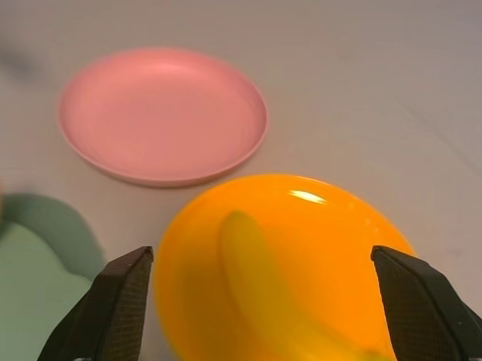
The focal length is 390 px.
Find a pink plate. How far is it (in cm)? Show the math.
Position in the image: (157, 116)
Opposite edges: (59, 117), (266, 117)
Size in pixels = 266 - 59 = 207 px
True size ≈ 18.8 cm
Distance = focal length · true size / size in pixels = 390 · 18.8 / 207 = 35.4 cm
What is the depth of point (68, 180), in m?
0.32
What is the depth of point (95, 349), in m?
0.08
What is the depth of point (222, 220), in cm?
30.4
